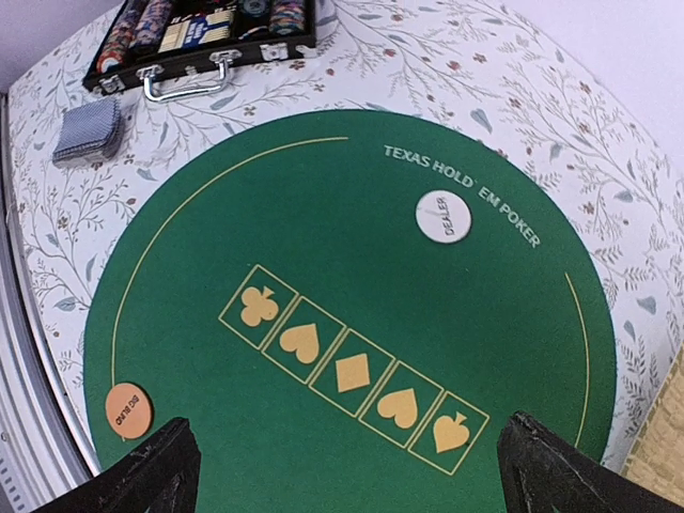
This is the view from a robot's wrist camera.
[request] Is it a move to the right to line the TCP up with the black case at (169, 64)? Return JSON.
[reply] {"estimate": false}
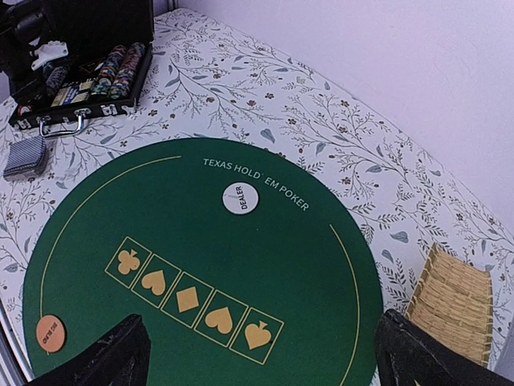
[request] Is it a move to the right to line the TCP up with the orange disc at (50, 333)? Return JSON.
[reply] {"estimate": false}
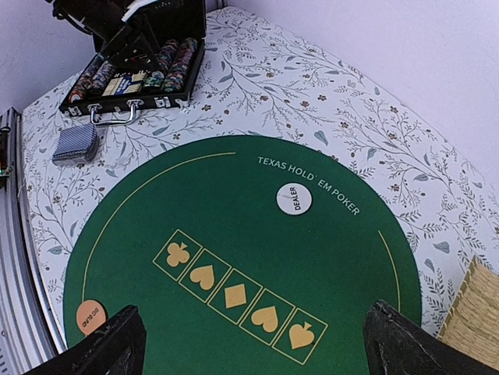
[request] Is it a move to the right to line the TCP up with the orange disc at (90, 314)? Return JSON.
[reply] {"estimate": false}
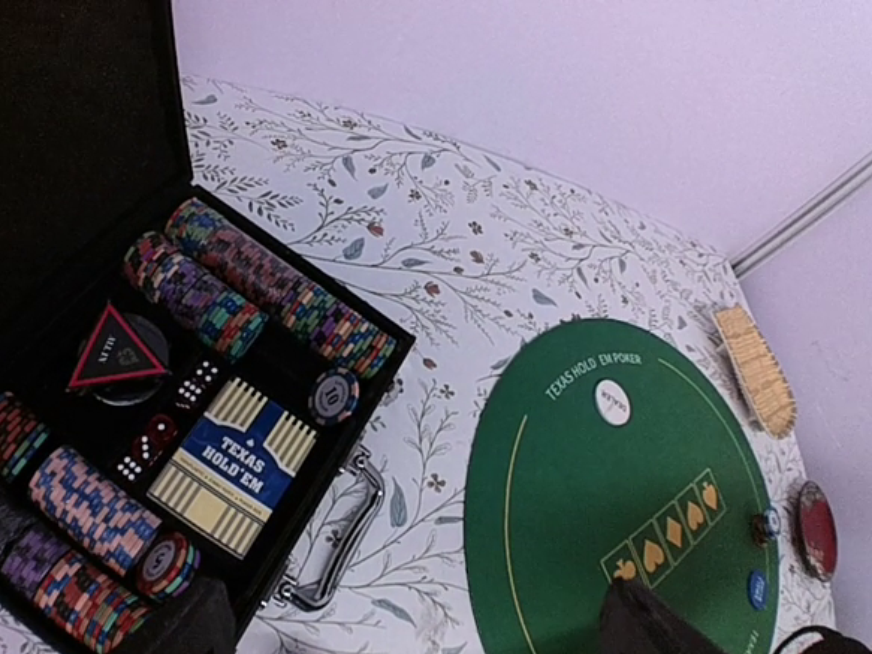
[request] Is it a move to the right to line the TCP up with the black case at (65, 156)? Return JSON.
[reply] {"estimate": false}
